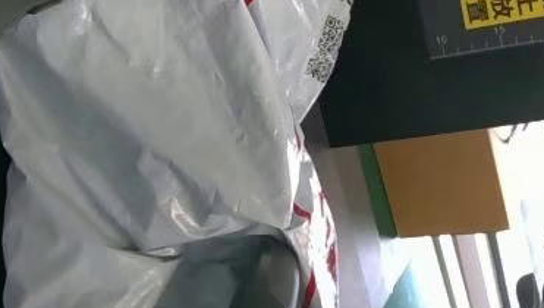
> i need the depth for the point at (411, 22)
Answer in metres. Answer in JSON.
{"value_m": 0.378}
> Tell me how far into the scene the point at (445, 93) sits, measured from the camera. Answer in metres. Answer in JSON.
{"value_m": 0.382}
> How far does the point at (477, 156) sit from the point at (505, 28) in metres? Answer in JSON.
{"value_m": 0.184}
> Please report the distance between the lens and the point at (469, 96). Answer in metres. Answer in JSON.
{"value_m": 0.374}
